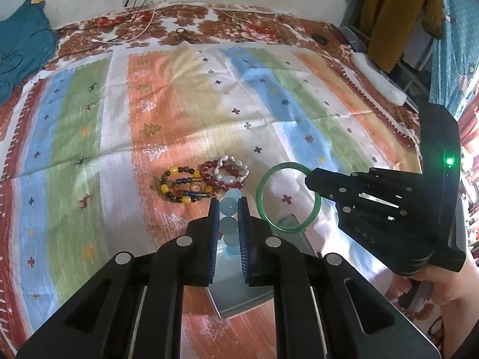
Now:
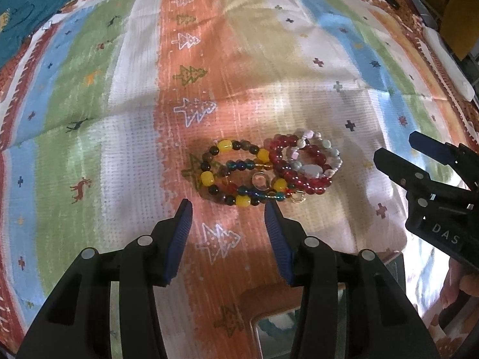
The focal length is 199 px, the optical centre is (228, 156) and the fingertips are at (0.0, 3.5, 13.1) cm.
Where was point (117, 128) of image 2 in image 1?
[109, 162]
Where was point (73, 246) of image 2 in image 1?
[80, 240]
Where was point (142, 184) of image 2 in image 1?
[127, 195]
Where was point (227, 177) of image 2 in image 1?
[176, 187]
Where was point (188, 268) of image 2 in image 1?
[157, 239]
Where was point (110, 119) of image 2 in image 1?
[104, 157]
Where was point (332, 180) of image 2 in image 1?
[243, 183]
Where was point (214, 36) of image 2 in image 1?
[165, 101]
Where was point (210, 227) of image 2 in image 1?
[169, 216]
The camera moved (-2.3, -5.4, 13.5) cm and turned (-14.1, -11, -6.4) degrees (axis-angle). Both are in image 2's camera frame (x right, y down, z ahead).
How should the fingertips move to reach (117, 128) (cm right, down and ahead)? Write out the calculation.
Match in image 1: (109, 162)
Lens distortion: too large to triangulate
Depth: about 18.5 cm
Right of the camera: about -11.6 cm
Down from the camera: about -2.9 cm
Offset = (right, down, depth) - fingertips = (-11.6, -2.9, 18.5) - (0.0, 3.5, 13.1) = (-11.6, -6.4, 5.4) cm
Between the fingers? no
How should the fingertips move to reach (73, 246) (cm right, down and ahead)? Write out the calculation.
Match in image 1: (80, 240)
Lens distortion: too large to triangulate
Depth: about 14.2 cm
Right of the camera: about -16.0 cm
Down from the camera: about 9.4 cm
Offset = (right, down, depth) - fingertips = (-16.0, 9.4, 14.2) - (0.0, 3.5, 13.1) = (-16.0, 5.9, 1.1) cm
Between the fingers? no
